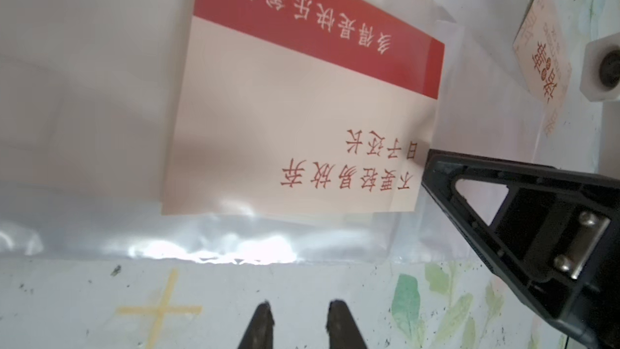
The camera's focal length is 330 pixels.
L/R of the yellow cross seen at <159, 310> w.r.t. gripper - left
